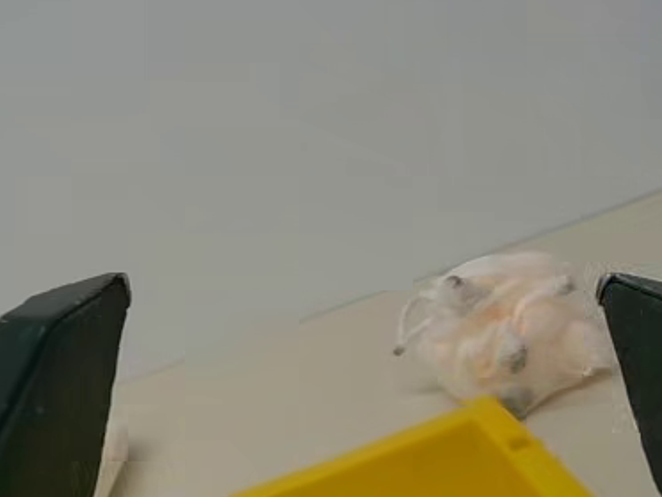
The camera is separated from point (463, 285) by 14.1 in.
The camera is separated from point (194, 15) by 20.2 in.
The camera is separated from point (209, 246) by 21.2 in.
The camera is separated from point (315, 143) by 21.3 in.
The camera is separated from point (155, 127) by 20.5 in.
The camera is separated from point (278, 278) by 21.7 in.
